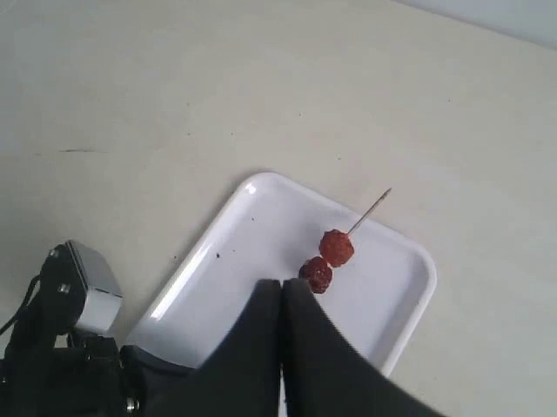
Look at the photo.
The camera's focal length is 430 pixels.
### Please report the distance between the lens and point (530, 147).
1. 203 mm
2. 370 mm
2

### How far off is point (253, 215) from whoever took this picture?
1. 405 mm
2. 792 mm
1

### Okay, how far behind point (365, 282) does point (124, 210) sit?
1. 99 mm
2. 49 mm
1

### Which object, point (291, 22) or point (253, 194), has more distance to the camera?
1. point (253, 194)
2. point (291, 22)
2

